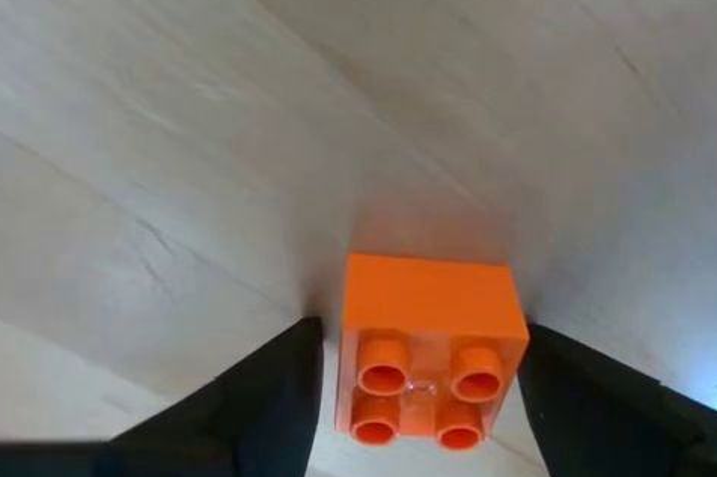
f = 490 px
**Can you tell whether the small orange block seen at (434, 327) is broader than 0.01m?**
yep

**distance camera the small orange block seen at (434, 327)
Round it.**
about 3in

